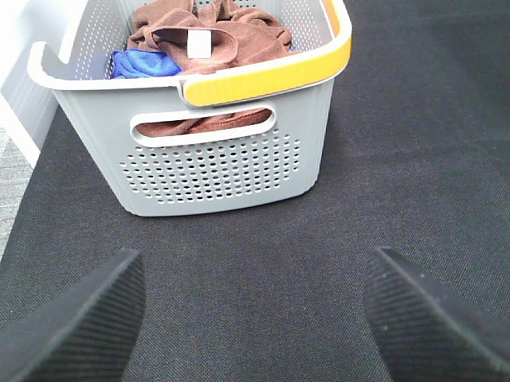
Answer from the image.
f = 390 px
Is the grey perforated basket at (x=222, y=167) rightward of where the gripper currently is? Return a boolean. False
With respect to the gripper, is the blue cloth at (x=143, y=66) located on the left or on the right? Left
how far in front of the tool tip is the reddish-brown towel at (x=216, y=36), along the approach
Measure in m. Approximately 0.388 m
How much do I need to move up or down, in my own frame, to center the gripper on the blue cloth? Measure in m. Up by 0.022 m
Which way and how far, horizontally and vertically, to line the fingers up with the reddish-brown towel? Measure in m. Left by 0.038 m, up by 0.059 m
